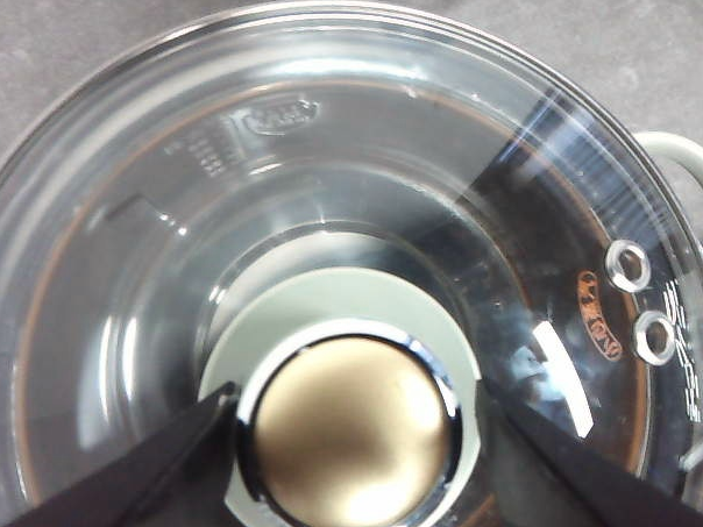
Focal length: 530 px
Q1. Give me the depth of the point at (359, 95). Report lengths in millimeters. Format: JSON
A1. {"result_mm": 184}

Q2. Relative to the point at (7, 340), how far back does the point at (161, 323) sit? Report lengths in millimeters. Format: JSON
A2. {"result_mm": 63}

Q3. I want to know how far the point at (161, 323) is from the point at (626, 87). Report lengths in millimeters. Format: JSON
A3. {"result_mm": 299}

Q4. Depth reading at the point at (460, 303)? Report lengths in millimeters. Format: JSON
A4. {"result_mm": 244}

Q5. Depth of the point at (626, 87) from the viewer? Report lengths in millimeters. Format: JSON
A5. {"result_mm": 322}

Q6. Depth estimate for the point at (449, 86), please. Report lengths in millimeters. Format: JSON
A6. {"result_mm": 178}

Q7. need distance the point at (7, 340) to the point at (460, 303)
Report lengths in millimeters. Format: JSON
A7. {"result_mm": 175}

